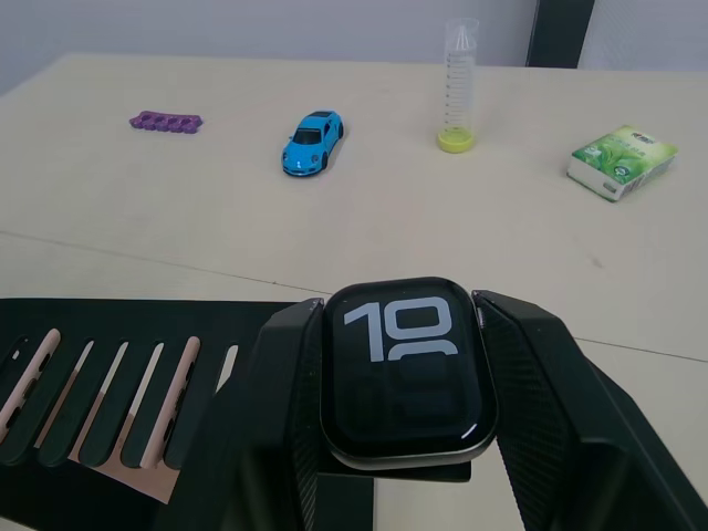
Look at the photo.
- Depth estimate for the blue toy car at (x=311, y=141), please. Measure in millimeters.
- roughly 441mm
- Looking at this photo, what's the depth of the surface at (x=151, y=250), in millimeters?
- roughly 383mm
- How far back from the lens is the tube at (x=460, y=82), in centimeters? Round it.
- roughly 40cm
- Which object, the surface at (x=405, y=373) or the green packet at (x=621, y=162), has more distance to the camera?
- the green packet at (x=621, y=162)
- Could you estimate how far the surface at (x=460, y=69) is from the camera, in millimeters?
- roughly 392mm
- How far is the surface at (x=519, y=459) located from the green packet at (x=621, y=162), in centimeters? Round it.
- roughly 37cm
